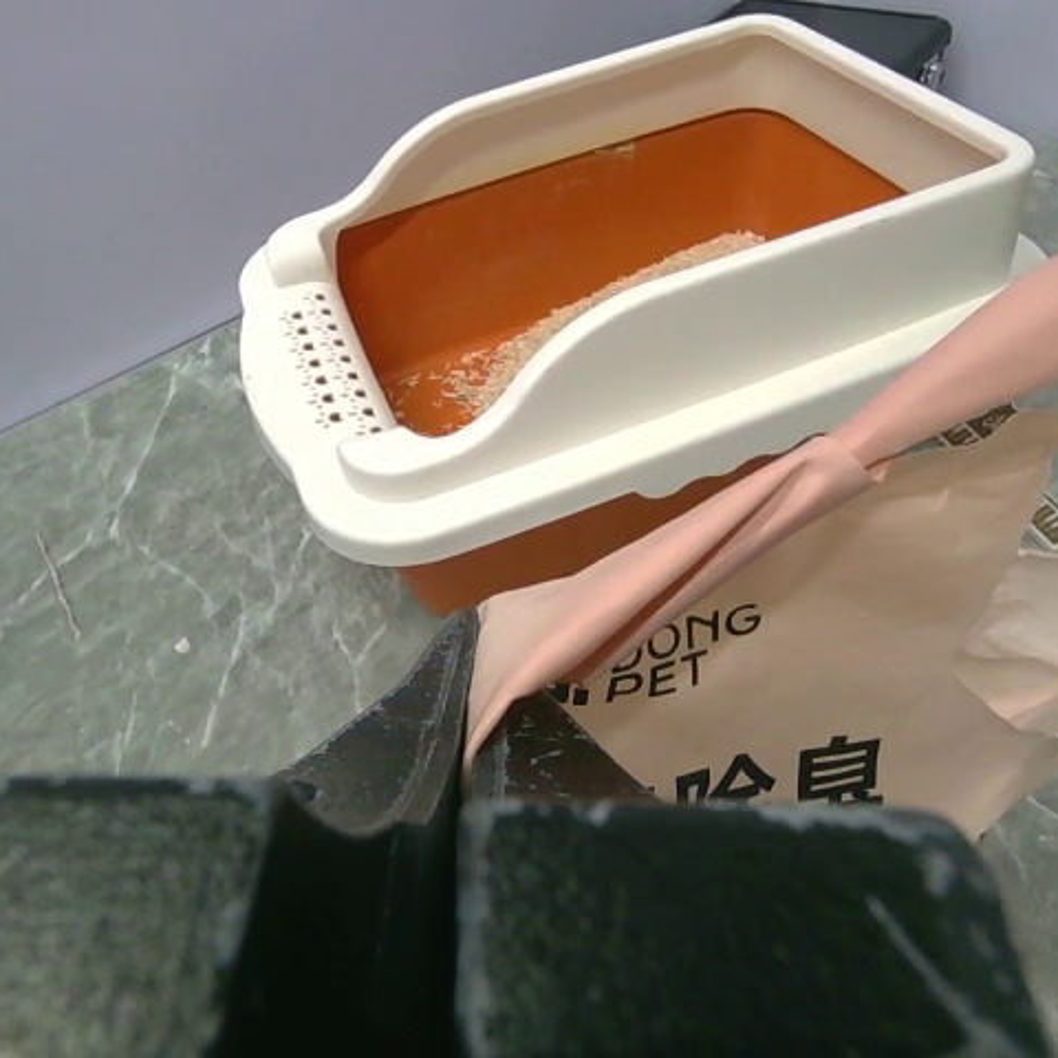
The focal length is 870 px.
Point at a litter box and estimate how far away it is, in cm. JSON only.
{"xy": [547, 188], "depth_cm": 55.7}
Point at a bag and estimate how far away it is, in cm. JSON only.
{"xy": [840, 633], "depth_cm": 16.5}
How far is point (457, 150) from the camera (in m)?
0.51
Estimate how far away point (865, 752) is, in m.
0.18
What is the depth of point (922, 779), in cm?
18.8
